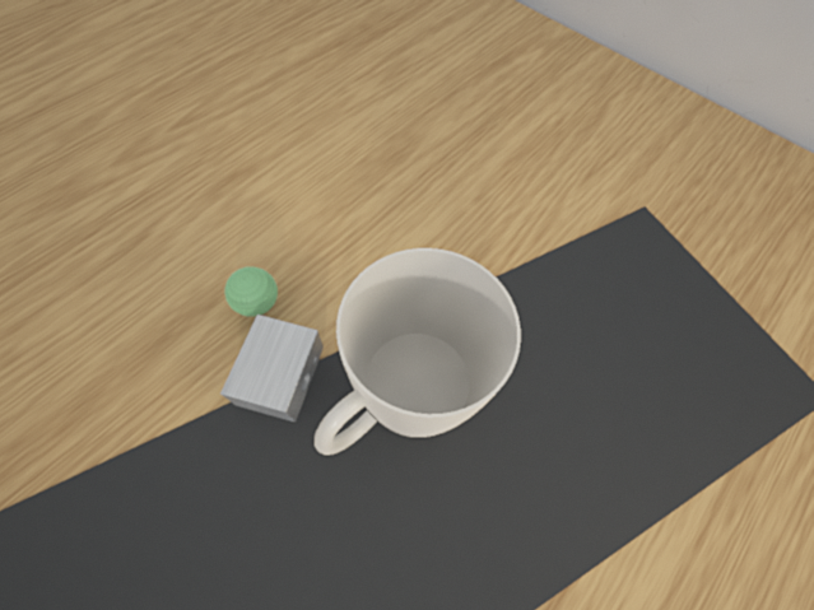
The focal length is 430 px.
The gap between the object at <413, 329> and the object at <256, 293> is 8.6 cm.
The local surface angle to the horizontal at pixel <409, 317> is 83 degrees.
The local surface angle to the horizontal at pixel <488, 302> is 88 degrees.
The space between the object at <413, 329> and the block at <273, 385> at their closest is 3.5 cm.
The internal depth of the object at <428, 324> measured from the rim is 10.6 cm.
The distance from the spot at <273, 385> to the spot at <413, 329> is 11.3 cm.
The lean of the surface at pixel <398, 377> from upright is 90 degrees.
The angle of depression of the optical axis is 63 degrees.
